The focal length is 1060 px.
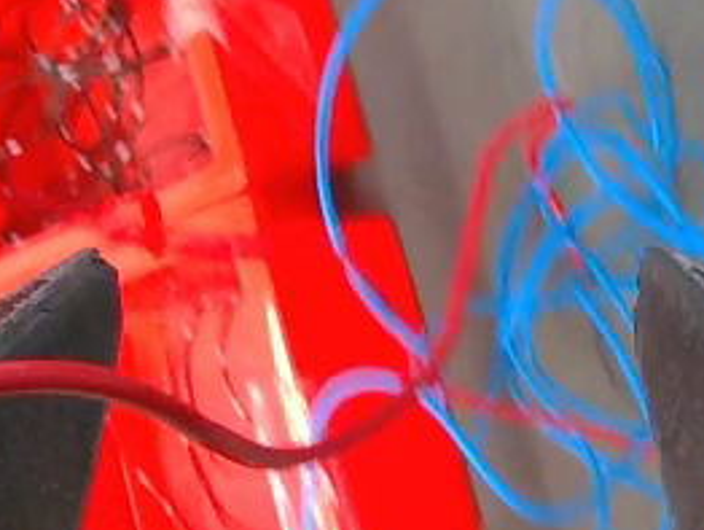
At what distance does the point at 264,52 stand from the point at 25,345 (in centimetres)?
19.2

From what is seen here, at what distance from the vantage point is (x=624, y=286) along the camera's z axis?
0.29m

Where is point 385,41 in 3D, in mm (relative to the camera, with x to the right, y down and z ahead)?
(11, -71, 331)

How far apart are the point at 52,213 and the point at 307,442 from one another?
0.18 metres

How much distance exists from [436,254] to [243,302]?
0.229 feet

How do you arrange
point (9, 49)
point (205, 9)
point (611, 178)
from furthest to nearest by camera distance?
point (9, 49)
point (611, 178)
point (205, 9)

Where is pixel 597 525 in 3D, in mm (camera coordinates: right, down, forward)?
(70, 73, 306)

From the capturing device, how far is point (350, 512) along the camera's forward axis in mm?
265

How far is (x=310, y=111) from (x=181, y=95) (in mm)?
82

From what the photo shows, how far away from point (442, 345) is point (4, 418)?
9.10 inches

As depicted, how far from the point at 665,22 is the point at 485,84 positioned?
5.8cm

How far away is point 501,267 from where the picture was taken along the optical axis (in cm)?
31.5

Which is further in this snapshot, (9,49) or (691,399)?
(9,49)

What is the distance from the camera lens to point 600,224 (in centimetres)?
29.6

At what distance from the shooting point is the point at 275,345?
0.26 meters

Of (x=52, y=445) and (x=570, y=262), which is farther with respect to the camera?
(x=570, y=262)

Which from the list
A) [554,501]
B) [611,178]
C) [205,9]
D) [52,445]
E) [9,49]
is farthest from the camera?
[9,49]

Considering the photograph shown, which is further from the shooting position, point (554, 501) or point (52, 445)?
point (554, 501)

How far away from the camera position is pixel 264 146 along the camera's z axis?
281 millimetres

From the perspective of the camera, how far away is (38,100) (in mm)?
405

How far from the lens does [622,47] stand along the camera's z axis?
28.7 cm

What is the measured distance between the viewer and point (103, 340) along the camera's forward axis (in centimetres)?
14.2

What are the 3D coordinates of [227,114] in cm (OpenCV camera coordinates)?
(-3.2, -3.9, 27.0)
